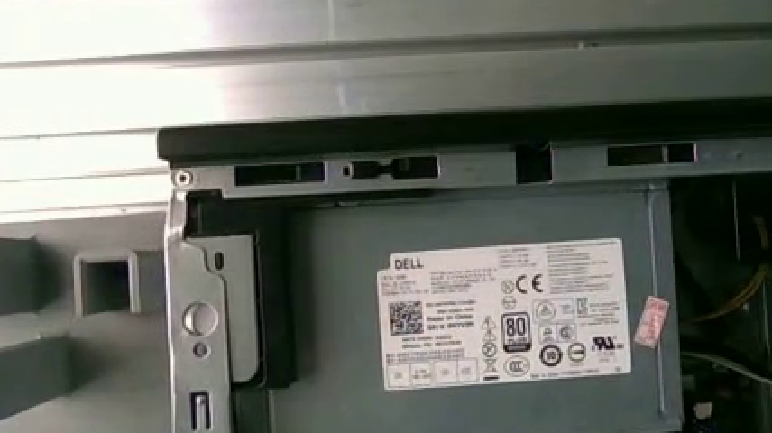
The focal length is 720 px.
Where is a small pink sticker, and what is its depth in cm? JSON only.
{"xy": [650, 318], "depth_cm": 22.3}
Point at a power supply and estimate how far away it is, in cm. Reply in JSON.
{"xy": [381, 414], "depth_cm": 22.1}
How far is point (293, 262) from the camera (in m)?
0.221
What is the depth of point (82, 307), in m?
0.331
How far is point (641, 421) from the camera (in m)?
0.223
